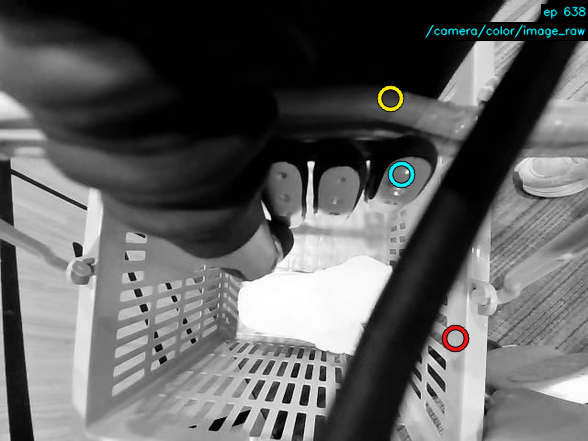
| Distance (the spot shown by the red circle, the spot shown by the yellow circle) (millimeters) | 157 |
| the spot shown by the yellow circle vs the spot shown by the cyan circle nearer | spot shown by the yellow circle |
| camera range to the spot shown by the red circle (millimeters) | 166 |
